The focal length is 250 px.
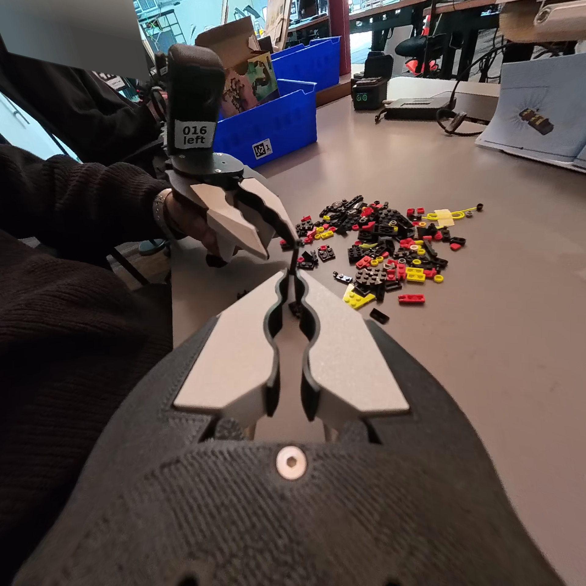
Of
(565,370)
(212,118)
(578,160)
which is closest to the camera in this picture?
(565,370)

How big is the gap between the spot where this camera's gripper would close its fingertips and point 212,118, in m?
0.196

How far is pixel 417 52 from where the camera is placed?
2.255m

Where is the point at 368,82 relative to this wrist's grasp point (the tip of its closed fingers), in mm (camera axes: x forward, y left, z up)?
(436, -181, 490)

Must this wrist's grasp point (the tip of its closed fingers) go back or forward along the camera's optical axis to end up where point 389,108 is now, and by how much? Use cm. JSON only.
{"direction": "forward", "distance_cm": 38.4}

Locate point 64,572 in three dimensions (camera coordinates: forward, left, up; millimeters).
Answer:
(37, 35, -43)

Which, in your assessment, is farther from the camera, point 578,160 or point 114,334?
point 578,160

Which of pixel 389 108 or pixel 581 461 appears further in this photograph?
pixel 389 108

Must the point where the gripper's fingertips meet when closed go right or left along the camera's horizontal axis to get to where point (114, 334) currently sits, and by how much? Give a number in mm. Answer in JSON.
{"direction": "left", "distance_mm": 159}

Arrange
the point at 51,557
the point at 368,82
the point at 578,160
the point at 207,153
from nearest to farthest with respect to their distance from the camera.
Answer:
the point at 51,557
the point at 207,153
the point at 578,160
the point at 368,82

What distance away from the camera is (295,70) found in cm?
71.2

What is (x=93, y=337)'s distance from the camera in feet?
0.670

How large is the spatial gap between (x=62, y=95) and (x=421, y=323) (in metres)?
1.144

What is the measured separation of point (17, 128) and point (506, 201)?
16.581 ft

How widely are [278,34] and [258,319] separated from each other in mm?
1379

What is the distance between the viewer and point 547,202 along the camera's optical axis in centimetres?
27.7

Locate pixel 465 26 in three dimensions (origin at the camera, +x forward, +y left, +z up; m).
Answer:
(1.546, -1.087, 1.678)

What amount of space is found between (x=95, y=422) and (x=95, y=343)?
6.2 cm

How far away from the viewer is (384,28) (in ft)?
6.914

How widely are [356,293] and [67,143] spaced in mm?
1097

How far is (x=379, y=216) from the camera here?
31.5 centimetres

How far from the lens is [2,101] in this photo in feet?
10.059

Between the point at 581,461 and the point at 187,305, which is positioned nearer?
the point at 581,461

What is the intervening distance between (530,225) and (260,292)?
314mm

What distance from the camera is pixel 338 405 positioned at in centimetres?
6.7

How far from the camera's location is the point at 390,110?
540 mm

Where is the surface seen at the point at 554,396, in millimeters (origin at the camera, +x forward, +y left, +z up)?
(161, -172, -68)
